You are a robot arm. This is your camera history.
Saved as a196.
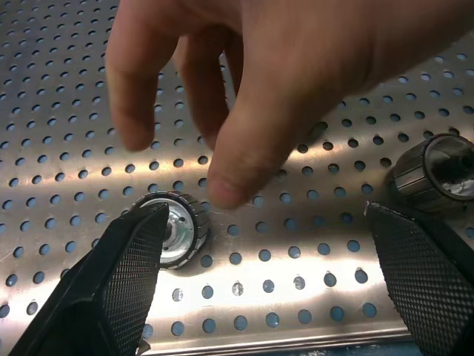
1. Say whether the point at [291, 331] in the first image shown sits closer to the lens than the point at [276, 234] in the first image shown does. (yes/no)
Yes
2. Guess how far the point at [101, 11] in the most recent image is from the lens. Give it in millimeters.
278
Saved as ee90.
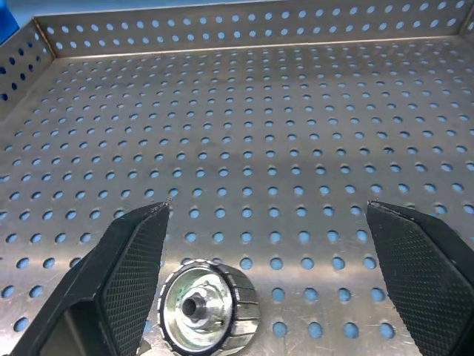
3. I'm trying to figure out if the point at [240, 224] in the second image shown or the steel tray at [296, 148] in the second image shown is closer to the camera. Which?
point at [240, 224] in the second image shown
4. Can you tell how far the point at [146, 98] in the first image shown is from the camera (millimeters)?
111
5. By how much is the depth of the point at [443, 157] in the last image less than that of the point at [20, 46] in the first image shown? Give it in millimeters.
49
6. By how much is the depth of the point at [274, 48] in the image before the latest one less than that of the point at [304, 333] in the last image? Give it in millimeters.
85
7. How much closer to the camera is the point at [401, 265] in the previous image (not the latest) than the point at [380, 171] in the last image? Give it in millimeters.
130
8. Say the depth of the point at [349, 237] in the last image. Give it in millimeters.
180
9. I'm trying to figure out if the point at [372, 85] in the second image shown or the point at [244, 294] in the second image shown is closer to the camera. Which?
point at [244, 294] in the second image shown
